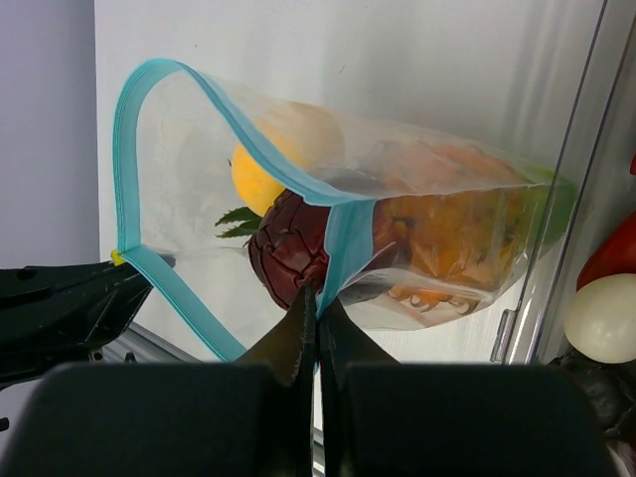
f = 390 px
[request] Say which is more distant from the camera: pixel (175, 37) or pixel (83, 62). Return JSON.
[reply] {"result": "pixel (83, 62)"}
[request] Say which is more distant from the camera: pixel (63, 173) or pixel (451, 35). Return JSON.
[reply] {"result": "pixel (63, 173)"}
[request] Say which is more distant from the camera: pixel (611, 285) or pixel (497, 102). Return JSON.
[reply] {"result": "pixel (497, 102)"}
[request] What's the z-distance of pixel (34, 337) from the camera (centimeters)? Return JSON.
[reply] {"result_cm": 22.2}
[request] Checking: how far is pixel (63, 173) from pixel (451, 35) (centimeters)? Return JSON.
[reply] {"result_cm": 64.5}
